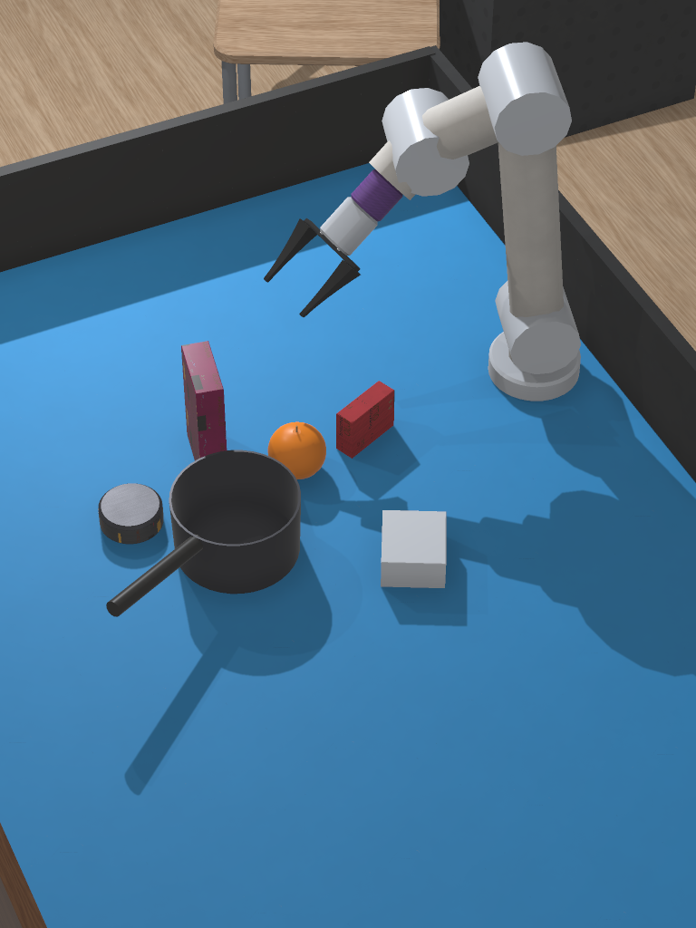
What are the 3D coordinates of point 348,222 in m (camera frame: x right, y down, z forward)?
(0.001, -0.321, 3.032)

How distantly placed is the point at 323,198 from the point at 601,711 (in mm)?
1052

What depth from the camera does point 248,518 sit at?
3034 millimetres

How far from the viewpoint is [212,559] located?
114.32 inches

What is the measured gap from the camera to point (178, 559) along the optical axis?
285.4 centimetres

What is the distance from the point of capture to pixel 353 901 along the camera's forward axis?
262.3 centimetres

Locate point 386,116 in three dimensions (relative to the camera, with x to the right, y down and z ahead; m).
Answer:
(0.051, -0.463, 3.041)

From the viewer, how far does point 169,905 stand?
261.8 cm

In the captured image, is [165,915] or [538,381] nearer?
[165,915]

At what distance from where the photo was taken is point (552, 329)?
10.208ft

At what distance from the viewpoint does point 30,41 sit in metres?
5.210

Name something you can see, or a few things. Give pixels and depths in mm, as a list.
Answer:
- can (130, 513): 2998 mm

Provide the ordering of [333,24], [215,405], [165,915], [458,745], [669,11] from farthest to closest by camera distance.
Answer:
[669,11] → [333,24] → [215,405] → [458,745] → [165,915]

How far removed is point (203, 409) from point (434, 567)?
1.208ft

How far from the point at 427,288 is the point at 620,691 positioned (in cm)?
78.6

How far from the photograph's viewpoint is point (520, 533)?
3.022m

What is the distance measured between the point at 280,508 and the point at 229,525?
0.233ft

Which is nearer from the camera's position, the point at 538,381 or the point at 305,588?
the point at 305,588
